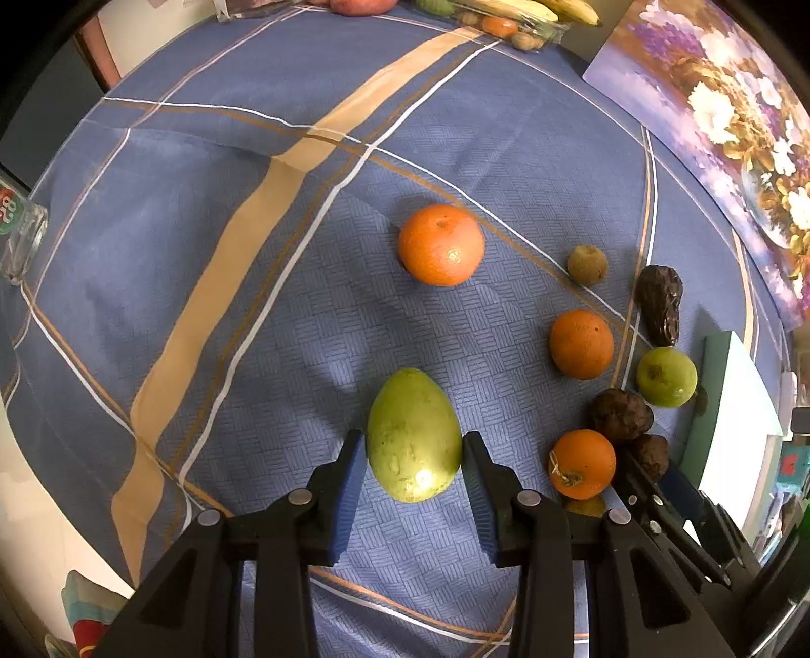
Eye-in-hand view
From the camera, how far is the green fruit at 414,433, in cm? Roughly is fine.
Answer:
10 cm
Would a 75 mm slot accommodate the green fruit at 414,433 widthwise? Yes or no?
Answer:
yes
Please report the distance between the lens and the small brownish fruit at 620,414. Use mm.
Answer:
129 mm
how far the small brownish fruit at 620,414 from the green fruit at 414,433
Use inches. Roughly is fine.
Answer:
4 in
